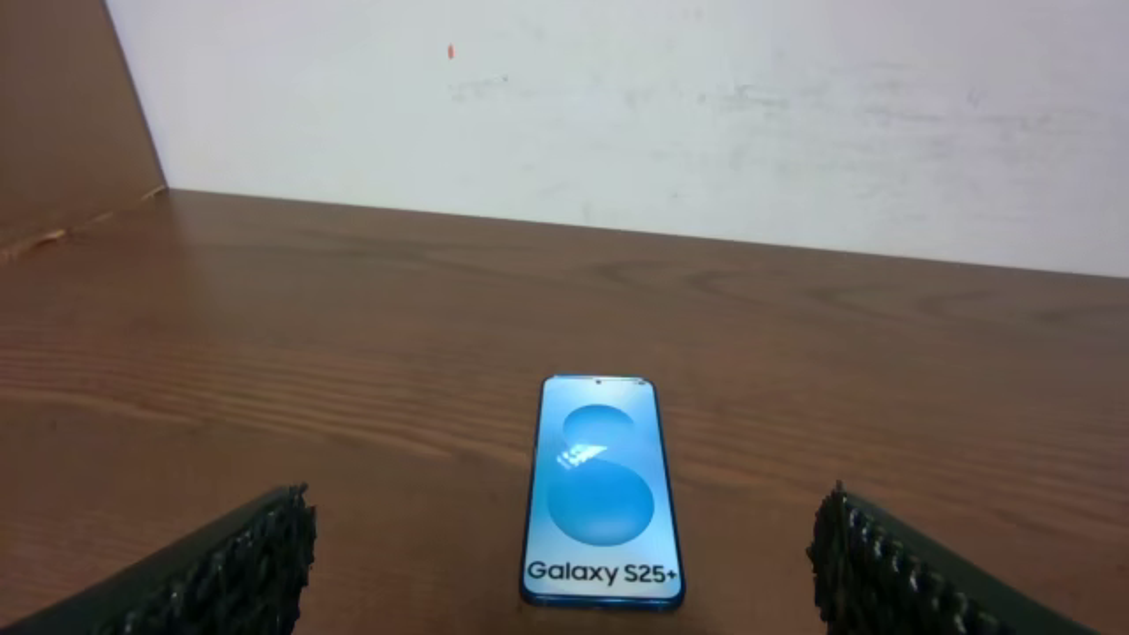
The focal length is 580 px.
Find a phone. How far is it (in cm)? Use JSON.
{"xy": [602, 556], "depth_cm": 27.0}
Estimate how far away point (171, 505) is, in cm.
29.1
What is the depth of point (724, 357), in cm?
42.0
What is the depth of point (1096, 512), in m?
0.311
